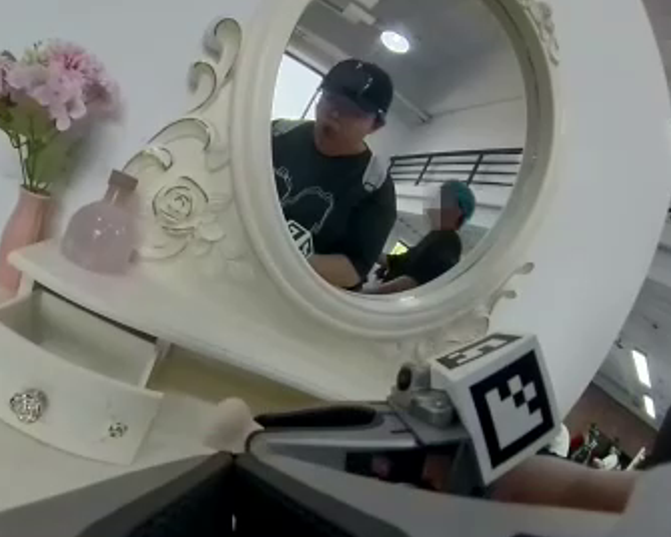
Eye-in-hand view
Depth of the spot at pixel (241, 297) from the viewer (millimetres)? 389 mm from the camera.
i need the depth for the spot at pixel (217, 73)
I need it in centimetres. 30.7 cm from the camera.
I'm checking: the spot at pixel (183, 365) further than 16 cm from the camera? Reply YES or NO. YES.
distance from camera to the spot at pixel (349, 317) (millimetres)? I'd estimate 449 mm.
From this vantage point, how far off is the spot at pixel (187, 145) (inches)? I'd say 12.6 in.
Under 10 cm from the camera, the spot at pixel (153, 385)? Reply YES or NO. NO.
